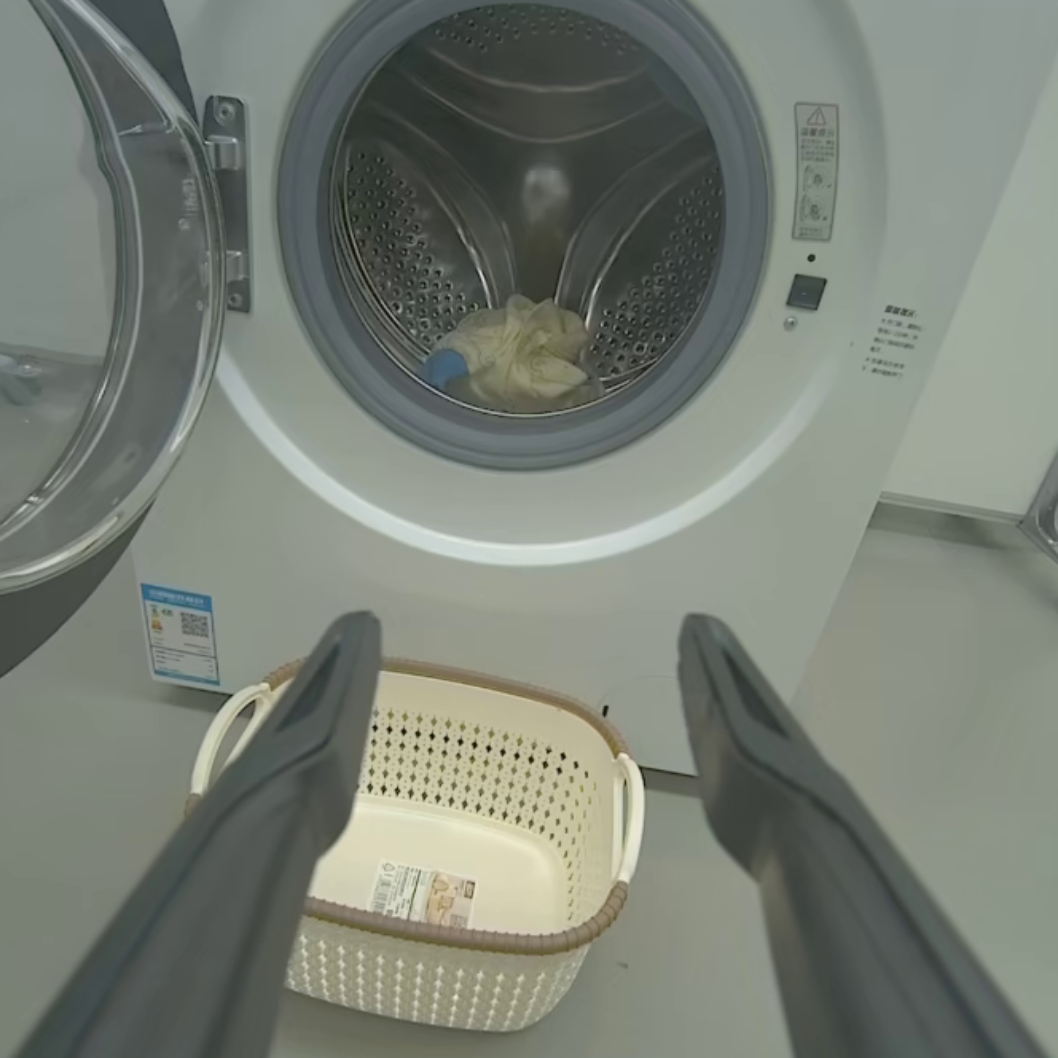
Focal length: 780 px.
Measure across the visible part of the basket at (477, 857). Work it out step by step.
True size ≈ 24.4 cm
Endpoints: (431, 1024), (525, 688)
Size in the image = sqrt((525 - 431)^2 + (1024 - 688)^2) = 349 px
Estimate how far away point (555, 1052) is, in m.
0.531
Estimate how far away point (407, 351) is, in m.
0.650
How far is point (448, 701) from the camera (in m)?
0.654
